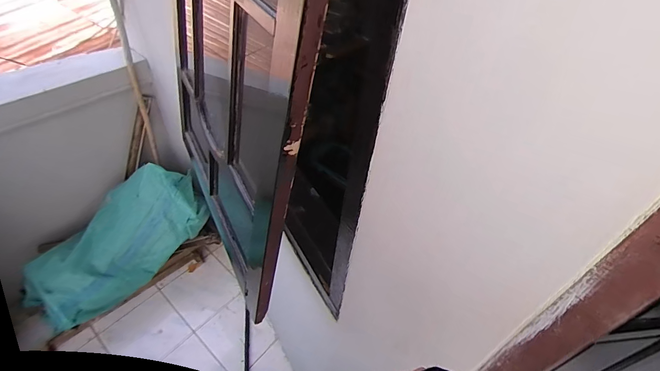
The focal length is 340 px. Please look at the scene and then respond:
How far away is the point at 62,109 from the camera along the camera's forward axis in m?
1.31

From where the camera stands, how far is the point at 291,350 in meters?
1.45

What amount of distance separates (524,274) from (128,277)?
4.761ft

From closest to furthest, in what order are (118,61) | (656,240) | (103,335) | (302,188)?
(656,240), (302,188), (103,335), (118,61)

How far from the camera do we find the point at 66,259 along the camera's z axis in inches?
49.64

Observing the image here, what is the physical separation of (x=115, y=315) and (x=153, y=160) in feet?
2.33

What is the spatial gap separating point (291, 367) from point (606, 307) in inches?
50.87

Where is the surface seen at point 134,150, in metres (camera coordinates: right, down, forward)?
(-0.896, -0.162, 1.568)

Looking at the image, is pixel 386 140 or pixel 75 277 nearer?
pixel 386 140

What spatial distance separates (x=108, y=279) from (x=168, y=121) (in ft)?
2.50

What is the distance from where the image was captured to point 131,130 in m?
1.56

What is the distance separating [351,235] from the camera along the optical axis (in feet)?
1.90

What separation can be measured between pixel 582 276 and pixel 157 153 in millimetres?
1738

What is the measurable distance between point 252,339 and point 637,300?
4.554 ft

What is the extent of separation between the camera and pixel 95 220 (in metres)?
1.39

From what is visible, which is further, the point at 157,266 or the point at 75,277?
the point at 157,266

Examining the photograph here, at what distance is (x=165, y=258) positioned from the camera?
141.7cm

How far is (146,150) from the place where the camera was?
5.318 feet

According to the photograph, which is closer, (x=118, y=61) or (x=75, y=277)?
(x=75, y=277)

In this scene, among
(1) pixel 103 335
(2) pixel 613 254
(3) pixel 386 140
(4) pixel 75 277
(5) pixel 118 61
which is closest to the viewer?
(2) pixel 613 254

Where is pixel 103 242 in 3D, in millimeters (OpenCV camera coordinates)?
(-895, 225, 1352)

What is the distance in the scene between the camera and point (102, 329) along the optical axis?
1.43 metres

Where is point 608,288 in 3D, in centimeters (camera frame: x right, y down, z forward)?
(26.7, 9.9, 32.9)
